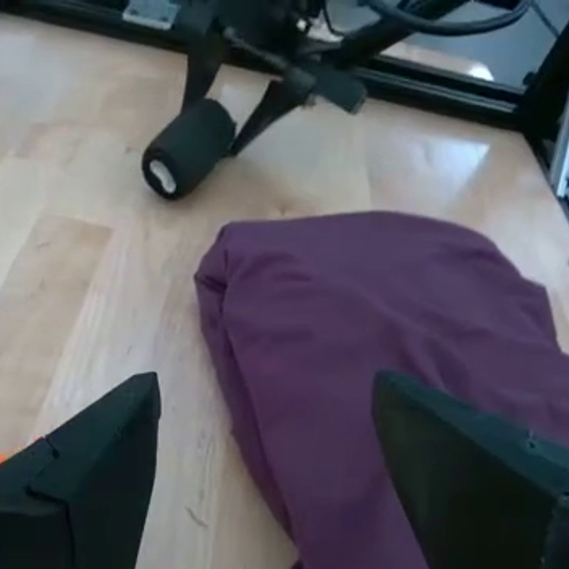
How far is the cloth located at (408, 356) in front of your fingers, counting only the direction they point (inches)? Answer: 4.2 in.
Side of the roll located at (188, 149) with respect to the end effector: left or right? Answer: Left.
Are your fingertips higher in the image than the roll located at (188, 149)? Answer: No.
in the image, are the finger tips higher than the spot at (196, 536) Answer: Yes.
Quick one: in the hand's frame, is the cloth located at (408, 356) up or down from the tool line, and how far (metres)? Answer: Down by 0.047 m.
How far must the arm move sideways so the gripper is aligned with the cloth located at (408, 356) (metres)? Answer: Right by 0.071 m.
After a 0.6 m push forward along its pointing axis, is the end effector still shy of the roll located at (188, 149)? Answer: No.
